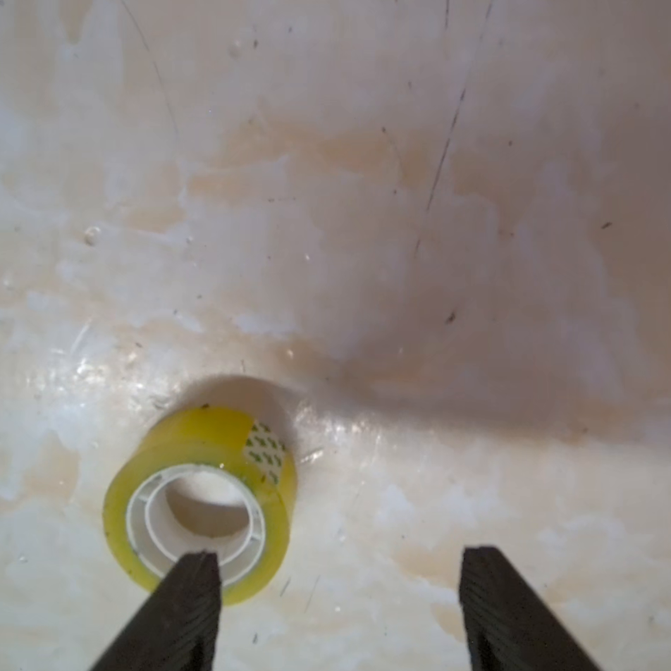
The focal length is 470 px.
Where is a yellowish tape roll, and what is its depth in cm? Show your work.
Location: (205, 453)
Opposite edges: (110, 486), (290, 517)
Span in pixels = √((290 - 110)² + (517 - 486)²) = 183 px
Real span ≈ 4.7 cm
Distance = focal length × real span / span in pixels = 470 × 4.7 / 183 = 12.1 cm
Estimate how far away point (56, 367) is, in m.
0.132
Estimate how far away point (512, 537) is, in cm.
14.3
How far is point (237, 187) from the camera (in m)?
0.119
